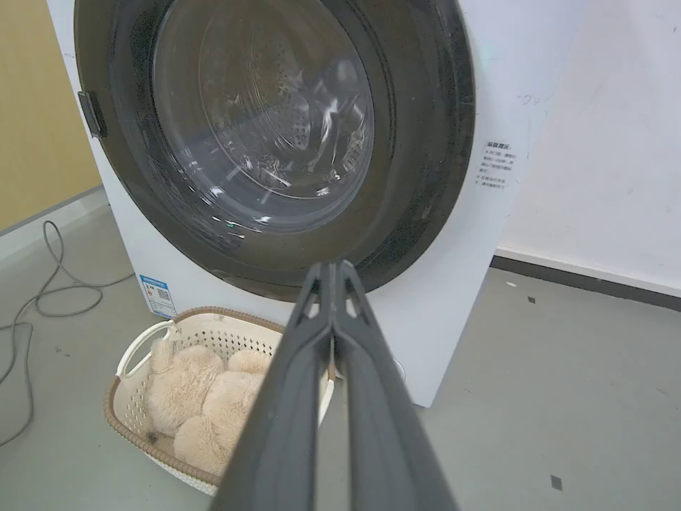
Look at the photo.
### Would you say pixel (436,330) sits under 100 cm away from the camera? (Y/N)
Y.

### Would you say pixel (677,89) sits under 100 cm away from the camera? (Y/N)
Y.

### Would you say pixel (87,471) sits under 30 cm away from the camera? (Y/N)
N.

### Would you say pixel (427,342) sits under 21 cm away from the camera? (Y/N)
N.

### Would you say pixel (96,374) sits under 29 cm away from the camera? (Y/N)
N.

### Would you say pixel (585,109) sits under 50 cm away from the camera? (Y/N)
N.

